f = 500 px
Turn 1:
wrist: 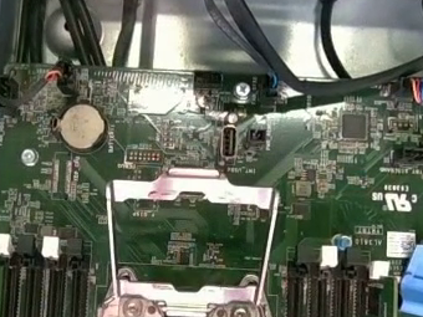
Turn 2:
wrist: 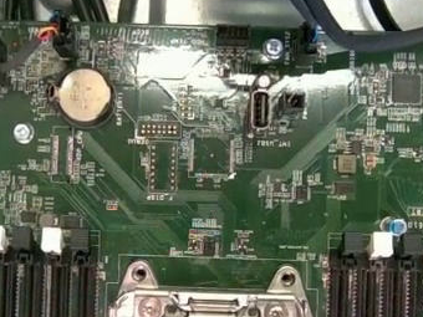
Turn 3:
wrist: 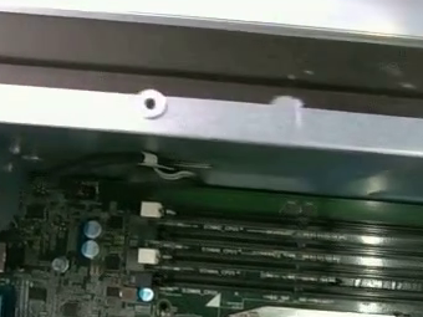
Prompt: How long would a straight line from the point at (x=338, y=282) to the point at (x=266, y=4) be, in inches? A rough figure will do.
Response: 6

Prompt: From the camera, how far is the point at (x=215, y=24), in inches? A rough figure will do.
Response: 11

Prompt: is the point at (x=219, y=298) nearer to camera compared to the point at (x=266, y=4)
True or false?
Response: true

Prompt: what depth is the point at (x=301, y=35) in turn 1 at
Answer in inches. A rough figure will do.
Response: 10

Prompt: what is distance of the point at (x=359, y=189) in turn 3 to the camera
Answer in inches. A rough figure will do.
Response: 8

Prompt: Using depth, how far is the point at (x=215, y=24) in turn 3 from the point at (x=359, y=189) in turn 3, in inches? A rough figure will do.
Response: 5

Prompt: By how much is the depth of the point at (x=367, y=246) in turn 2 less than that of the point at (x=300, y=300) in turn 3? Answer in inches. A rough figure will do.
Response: 2

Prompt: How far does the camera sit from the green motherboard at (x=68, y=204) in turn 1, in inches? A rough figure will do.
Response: 9

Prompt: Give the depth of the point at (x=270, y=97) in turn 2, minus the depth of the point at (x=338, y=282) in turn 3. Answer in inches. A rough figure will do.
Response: -2

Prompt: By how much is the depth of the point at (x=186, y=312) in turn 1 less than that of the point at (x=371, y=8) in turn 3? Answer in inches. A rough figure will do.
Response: 3

